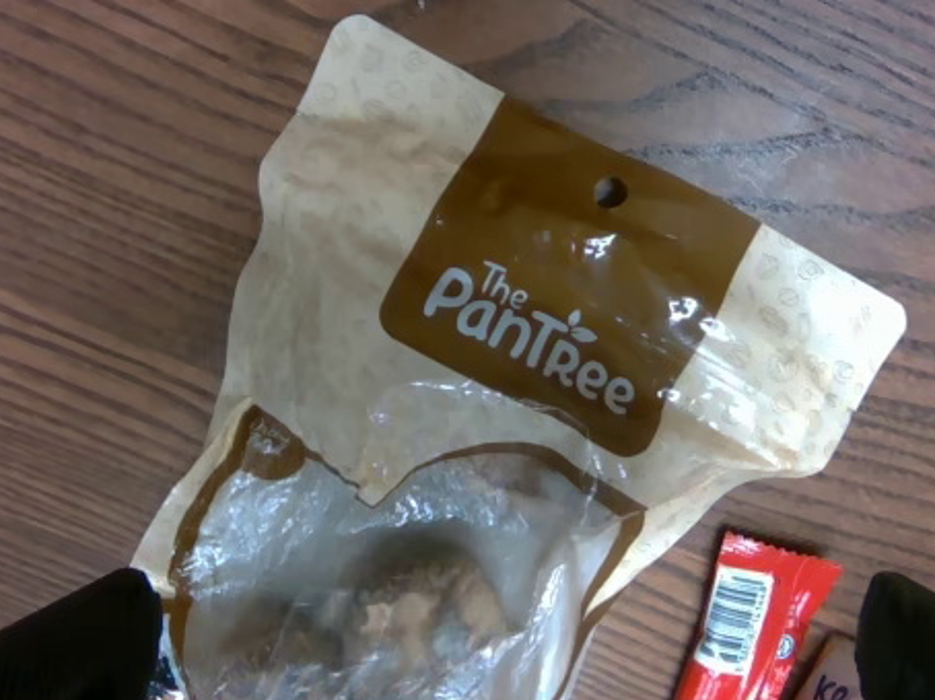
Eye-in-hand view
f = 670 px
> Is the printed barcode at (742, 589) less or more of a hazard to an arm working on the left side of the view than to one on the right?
Less.
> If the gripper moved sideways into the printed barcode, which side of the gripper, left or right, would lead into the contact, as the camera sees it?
Right.
